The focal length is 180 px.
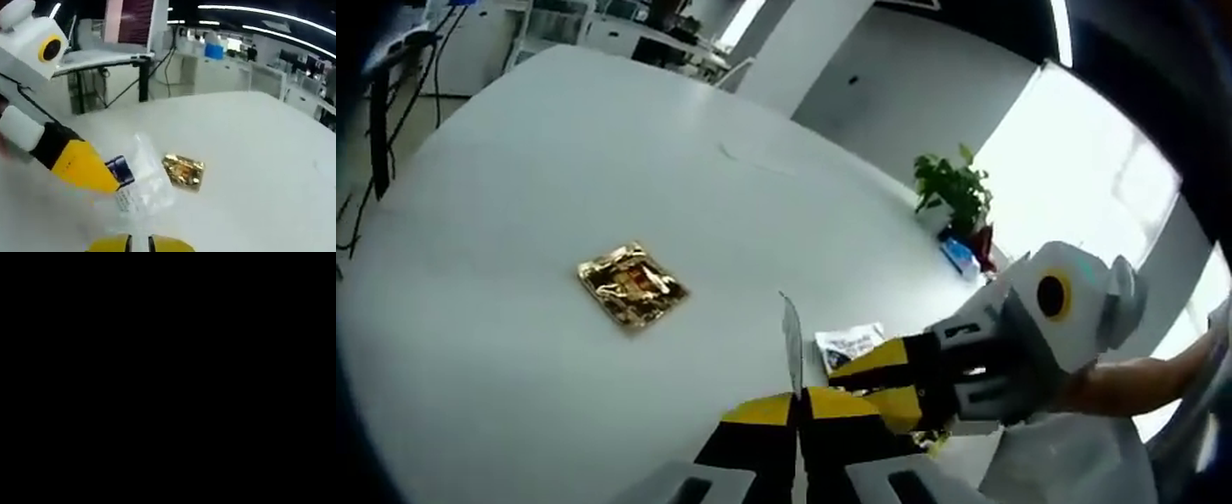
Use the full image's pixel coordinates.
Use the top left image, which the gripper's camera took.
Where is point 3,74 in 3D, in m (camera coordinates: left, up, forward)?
(0.124, 0.049, 0.093)

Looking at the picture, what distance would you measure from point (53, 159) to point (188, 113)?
1.275 feet

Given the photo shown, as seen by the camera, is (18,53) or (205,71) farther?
(205,71)

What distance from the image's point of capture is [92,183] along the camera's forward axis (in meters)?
0.110

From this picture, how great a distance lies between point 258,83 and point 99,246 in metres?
2.053

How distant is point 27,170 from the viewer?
210 millimetres

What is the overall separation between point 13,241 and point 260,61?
5.881 meters

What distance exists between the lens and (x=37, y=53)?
116 millimetres

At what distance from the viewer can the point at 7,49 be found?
87 millimetres

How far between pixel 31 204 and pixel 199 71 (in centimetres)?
289.0

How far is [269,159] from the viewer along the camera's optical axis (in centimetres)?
31.2

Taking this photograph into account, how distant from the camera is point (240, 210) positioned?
7.76 inches

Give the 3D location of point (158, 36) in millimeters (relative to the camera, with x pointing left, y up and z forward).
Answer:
(155, 2132, 3874)

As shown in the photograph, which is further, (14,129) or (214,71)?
(214,71)

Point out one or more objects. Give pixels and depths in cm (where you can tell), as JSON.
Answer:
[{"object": "gold foil packet", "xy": [182, 169], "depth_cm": 25.6}, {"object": "monitor", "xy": [136, 11], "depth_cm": 44.0}, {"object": "white table", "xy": [279, 198], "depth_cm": 22.2}, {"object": "clear plastic bag", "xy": [145, 187]}]

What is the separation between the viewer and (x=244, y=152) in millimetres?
322

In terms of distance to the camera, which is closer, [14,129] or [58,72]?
[14,129]

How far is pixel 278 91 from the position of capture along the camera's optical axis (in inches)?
61.05
